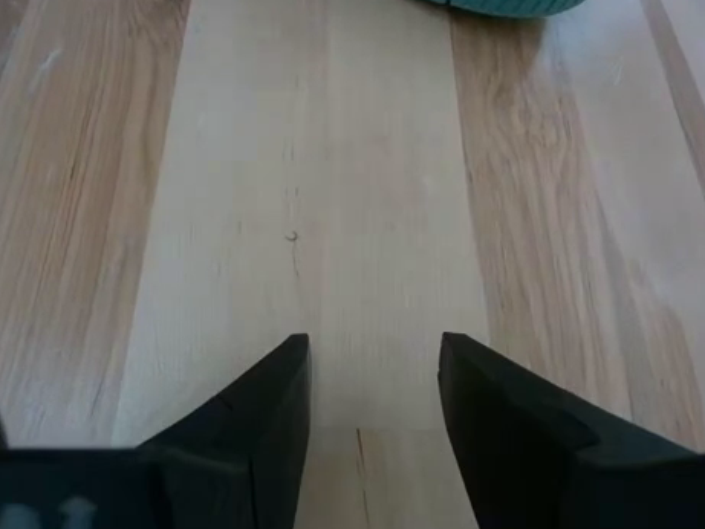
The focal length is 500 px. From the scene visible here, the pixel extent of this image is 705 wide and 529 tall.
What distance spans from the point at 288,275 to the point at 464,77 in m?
0.098

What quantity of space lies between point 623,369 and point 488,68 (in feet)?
0.363

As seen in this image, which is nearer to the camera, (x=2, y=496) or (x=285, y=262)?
(x=2, y=496)

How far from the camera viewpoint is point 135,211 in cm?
12.9

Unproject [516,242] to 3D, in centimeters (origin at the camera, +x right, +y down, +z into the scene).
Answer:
(5.0, -0.7, 15.3)

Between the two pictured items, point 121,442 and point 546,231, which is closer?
point 121,442

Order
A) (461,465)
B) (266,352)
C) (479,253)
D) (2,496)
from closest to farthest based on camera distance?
(2,496)
(461,465)
(266,352)
(479,253)

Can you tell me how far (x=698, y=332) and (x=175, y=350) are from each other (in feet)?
0.503

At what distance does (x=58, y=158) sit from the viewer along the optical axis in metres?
0.128

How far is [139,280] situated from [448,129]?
0.350 feet

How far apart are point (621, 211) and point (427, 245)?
0.071 metres

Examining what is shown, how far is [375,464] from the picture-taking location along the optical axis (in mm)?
121

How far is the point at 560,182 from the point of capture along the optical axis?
16.6cm

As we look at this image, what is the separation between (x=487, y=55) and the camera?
18.2 cm

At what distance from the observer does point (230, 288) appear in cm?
12.8

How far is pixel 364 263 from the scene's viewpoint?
0.139 meters

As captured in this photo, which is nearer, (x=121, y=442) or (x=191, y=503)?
(x=191, y=503)

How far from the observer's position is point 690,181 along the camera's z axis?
0.586 ft

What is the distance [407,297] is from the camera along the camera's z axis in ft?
0.456

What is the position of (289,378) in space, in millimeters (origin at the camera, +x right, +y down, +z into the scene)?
(-10, 19, 81)

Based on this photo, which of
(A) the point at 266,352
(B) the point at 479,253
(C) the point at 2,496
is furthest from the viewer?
(B) the point at 479,253

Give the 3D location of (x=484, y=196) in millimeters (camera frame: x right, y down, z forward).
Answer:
(41, -21, 157)

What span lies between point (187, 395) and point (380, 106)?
0.106 m
